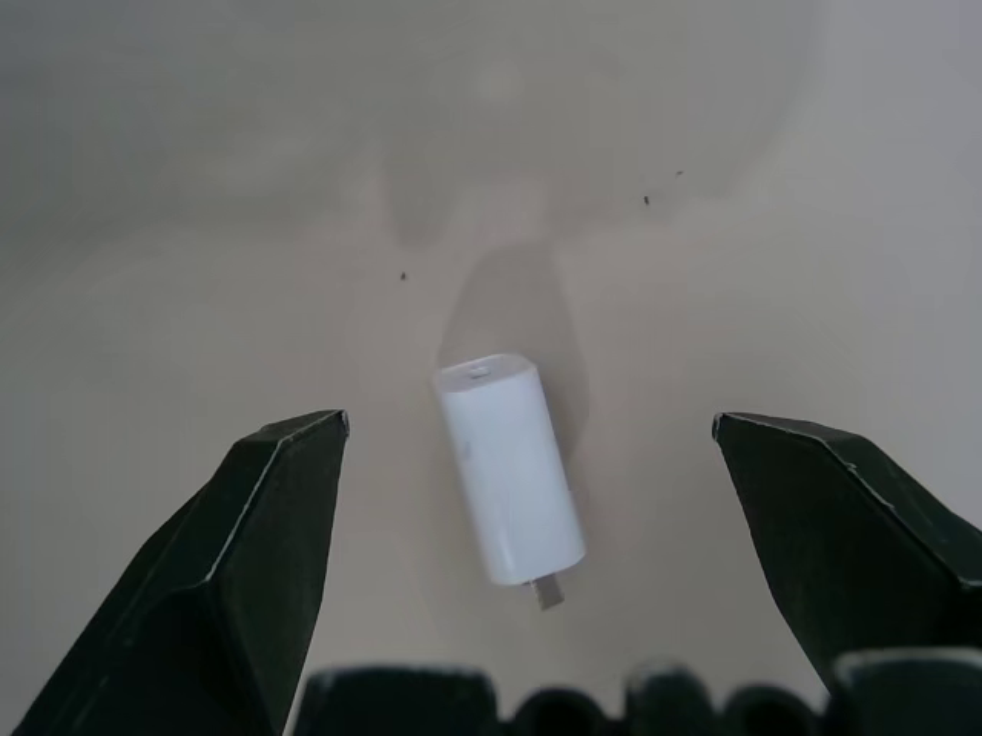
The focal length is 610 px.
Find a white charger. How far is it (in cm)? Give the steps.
Position in the image: (507, 468)
Edges: (465, 496), (563, 469)
Size in pixels = √((563 - 465)² + (496 - 469)²) = 102 px
Physical size ≈ 2.6 cm
Distance from the camera = focal length × physical size / size in pixels = 610 × 2.6 / 102 = 15.5 cm
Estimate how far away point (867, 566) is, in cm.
6.7
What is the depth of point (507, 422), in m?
0.147
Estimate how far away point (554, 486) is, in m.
0.151
